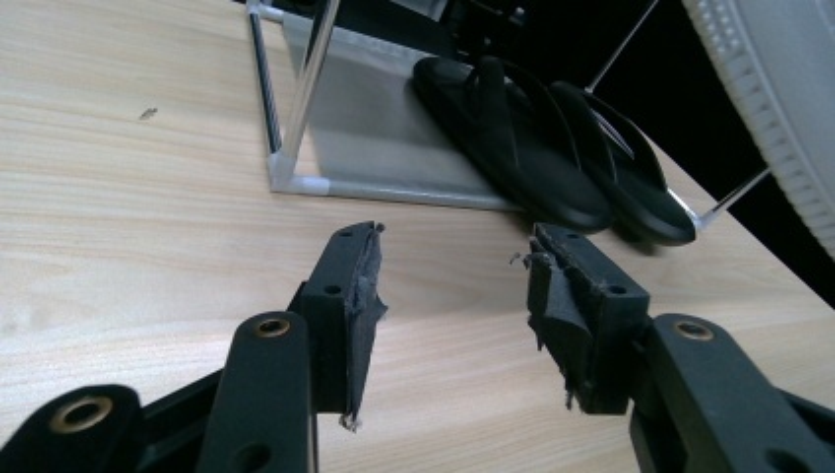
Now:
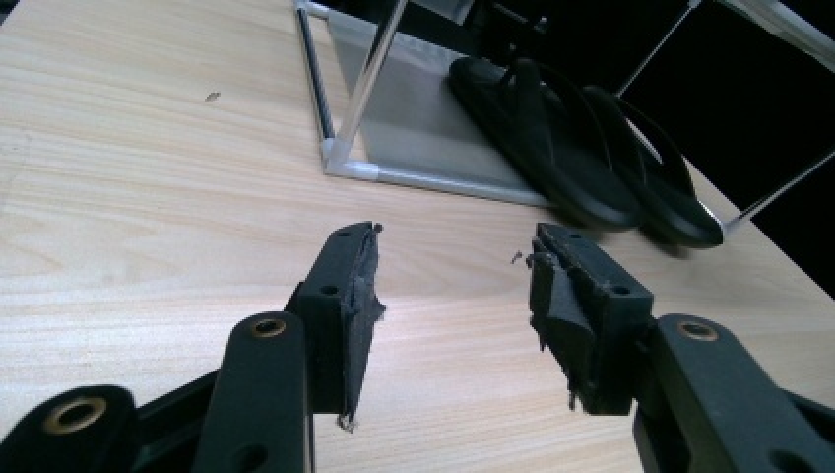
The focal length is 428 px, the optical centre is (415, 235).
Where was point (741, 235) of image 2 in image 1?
[716, 227]
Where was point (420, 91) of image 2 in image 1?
[380, 95]
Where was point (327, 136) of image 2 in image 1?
[275, 150]
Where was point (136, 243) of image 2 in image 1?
[47, 284]
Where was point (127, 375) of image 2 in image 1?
hidden
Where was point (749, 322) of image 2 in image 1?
[725, 318]
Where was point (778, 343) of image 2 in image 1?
[755, 338]
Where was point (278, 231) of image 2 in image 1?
[215, 258]
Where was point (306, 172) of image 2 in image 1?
[250, 190]
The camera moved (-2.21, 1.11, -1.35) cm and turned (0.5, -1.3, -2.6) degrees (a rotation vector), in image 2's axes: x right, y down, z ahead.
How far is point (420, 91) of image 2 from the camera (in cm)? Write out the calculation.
Match in image 1: (380, 95)
Lens distortion: small
Without the rotation = (380, 95) rotated by (-0.5, 1.3, 2.6) degrees = (396, 98)
Shift in x = 396 - 420 = -24 px
Pixels from centre = 396 - 415 = -19 px
Depth = (focal length × move right - pixels from centre × move ahead) / shift = (428 × (-2.21) - (-19) × (-1.35)) / (-24) = (-945.88 - 25.65) / (-24) = -971.53 / (-24) = 40.5 cm
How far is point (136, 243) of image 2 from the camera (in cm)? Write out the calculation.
Match in image 1: (47, 284)
Lens distortion: small
Without the rotation = (47, 284) rotated by (-0.5, 1.3, 2.6) degrees = (61, 271)
Shift in x = 61 - 136 = -75 px
Pixels from centre = 61 - 415 = -354 px
Depth = (focal length × move right - pixels from centre × move ahead) / shift = (428 × (-2.21) - (-354) × (-1.35)) / (-75) = (-945.88 - 477.9) / (-75) = -1423.78 / (-75) = 19.0 cm
